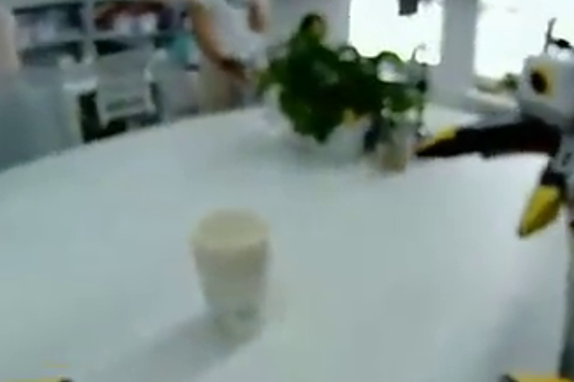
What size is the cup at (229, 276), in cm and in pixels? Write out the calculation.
True size ≈ 12.4 cm
Opposite edges: (229, 210), (229, 335)
Size in pixels = 335 − 210 = 125 px
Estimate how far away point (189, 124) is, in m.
1.212
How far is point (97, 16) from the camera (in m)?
4.061
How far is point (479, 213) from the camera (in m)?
0.652
